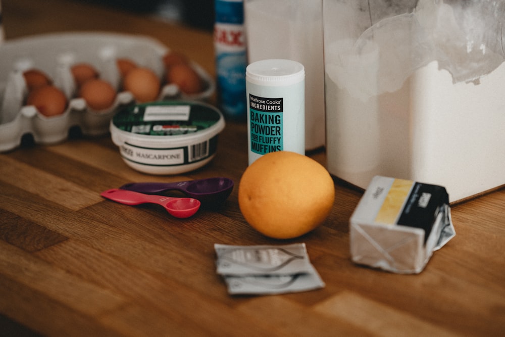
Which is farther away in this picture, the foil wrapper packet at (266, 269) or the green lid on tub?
The green lid on tub
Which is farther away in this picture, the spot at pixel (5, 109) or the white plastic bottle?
The spot at pixel (5, 109)
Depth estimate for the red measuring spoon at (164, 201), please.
~880 millimetres
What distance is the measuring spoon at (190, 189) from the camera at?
~898 millimetres
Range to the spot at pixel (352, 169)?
~906 millimetres
